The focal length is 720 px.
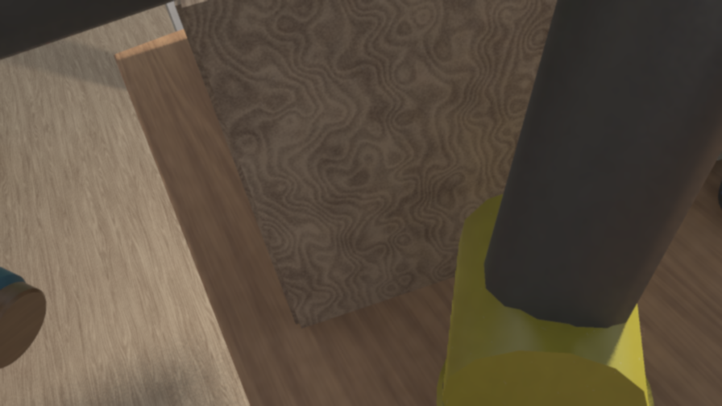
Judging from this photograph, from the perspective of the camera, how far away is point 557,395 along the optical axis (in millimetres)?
353

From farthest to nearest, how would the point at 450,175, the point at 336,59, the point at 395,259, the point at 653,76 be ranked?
the point at 395,259 > the point at 450,175 > the point at 336,59 > the point at 653,76

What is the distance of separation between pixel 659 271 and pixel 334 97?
29.1 centimetres

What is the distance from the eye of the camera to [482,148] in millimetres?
494

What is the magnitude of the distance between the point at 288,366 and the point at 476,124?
226mm

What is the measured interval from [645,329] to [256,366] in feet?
0.93

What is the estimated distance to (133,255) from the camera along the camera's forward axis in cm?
202.3

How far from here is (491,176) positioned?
20.21 inches

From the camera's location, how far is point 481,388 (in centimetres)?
36.1

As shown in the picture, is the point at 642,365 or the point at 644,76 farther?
the point at 642,365

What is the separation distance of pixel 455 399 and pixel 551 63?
186 millimetres

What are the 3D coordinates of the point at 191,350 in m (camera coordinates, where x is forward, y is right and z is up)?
(1.751, -0.412, -0.357)

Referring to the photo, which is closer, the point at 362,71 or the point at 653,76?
the point at 653,76

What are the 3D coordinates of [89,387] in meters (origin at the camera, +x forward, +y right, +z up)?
(1.722, -0.648, -0.440)

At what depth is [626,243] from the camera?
0.971ft

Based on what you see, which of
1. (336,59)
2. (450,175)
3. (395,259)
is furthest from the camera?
(395,259)

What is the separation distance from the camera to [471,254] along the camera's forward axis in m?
0.40

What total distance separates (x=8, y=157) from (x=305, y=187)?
2328 millimetres

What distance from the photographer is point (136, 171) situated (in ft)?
7.55

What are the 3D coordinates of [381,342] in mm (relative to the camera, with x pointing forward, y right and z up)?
(541, 15, -105)

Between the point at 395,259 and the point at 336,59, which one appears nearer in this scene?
the point at 336,59

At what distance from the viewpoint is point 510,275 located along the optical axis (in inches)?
13.45

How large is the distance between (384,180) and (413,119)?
0.05m
